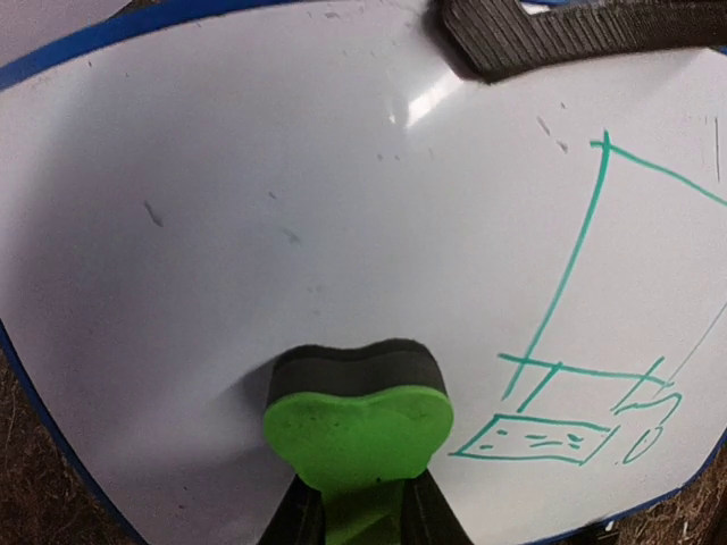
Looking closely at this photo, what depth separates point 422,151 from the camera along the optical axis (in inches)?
2.77

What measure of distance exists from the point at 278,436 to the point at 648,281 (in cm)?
10.0

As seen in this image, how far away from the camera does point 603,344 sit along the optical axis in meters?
0.092

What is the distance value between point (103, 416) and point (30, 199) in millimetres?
67

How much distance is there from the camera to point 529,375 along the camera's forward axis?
0.094 m

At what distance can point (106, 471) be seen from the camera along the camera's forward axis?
0.356 ft

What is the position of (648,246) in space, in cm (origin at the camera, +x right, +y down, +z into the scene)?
(7.6, -0.7, 8.0)

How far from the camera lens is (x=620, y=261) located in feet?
0.268

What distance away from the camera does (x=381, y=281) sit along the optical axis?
3.20 inches

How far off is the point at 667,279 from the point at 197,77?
0.125m

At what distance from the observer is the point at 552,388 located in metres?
0.097

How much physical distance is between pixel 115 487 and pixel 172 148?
4.98 inches

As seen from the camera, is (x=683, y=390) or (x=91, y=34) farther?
(x=683, y=390)

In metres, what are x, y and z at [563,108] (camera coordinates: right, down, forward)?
(0.043, -0.034, 0.066)

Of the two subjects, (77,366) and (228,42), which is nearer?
(228,42)

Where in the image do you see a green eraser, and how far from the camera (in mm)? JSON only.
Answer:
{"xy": [358, 426], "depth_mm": 73}

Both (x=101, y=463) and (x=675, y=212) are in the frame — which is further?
(x=101, y=463)

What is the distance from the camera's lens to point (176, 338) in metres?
0.086
